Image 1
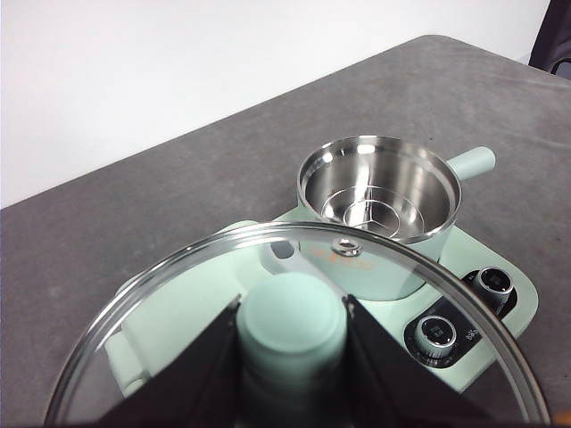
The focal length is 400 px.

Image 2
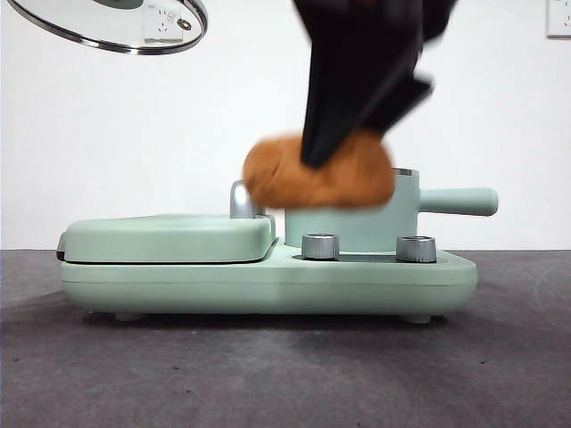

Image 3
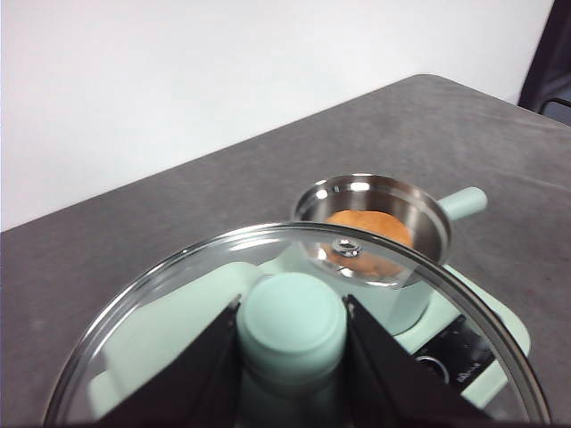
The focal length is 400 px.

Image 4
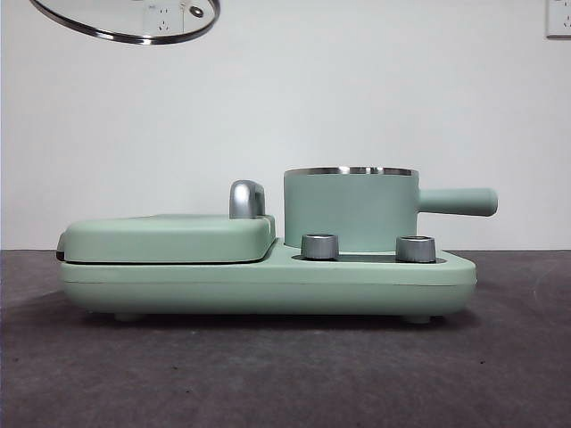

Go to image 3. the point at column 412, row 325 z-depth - 403 mm
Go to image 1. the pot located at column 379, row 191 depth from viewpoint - 460 mm
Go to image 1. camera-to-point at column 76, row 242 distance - 537 mm
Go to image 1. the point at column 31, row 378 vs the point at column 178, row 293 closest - the point at column 178, row 293
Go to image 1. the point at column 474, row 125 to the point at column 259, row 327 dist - 713 mm
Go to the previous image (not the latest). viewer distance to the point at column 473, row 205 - 461 mm
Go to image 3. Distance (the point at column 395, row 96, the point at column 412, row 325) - 657 mm
